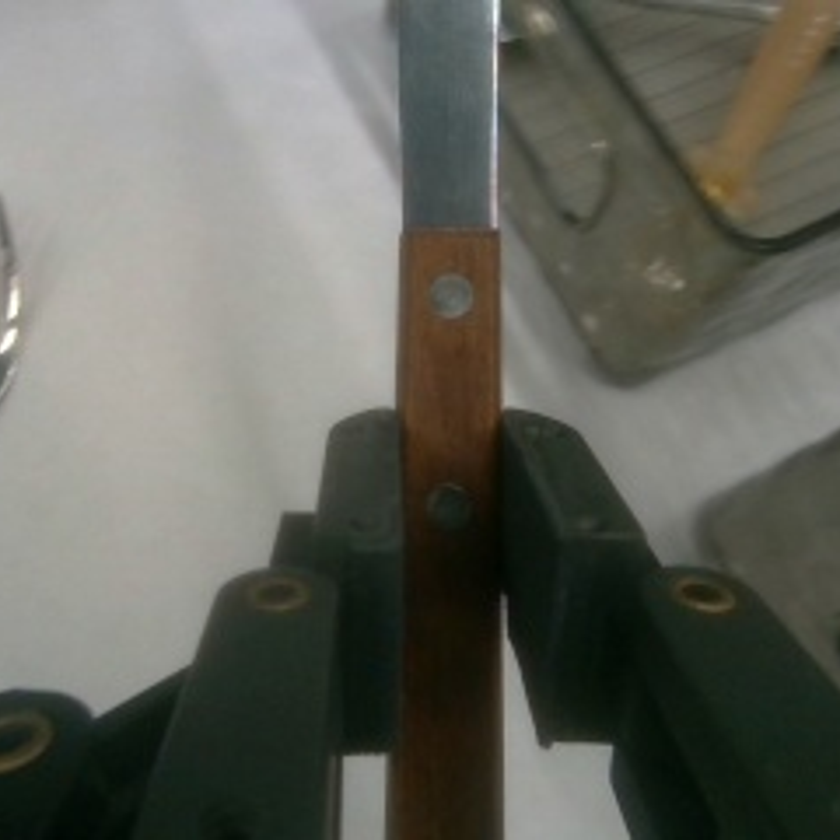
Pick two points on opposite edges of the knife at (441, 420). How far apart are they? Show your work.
Physical size ~ 1.1 cm
Opposite edges: (400, 420), (498, 420)
Size in pixels = 498 - 400 = 98 px
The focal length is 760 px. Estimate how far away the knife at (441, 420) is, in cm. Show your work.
Distance = focal length * physical size / size in pixels = 760 * 1.1 / 98 = 8.5 cm
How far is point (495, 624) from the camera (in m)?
0.087
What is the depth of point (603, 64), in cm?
15.1
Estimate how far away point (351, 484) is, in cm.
7.8
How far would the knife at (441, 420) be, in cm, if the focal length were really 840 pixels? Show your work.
Distance = focal length * physical size / size in pixels = 840 * 1.1 / 98 = 9.4 cm
